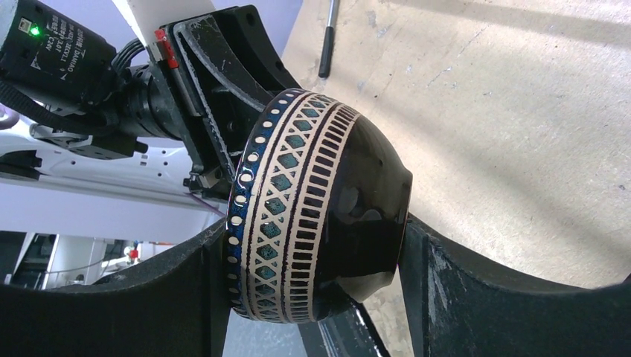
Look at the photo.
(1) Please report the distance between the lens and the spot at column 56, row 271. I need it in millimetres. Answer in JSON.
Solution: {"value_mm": 1051}
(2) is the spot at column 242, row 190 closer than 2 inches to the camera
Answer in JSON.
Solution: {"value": false}
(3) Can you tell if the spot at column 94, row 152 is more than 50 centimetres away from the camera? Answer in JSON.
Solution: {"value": false}
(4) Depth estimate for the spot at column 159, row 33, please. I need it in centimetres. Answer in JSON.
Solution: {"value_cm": 17.1}
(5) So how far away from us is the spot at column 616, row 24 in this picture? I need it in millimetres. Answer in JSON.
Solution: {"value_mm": 198}
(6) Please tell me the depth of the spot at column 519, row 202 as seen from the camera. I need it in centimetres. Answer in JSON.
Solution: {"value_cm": 22.8}
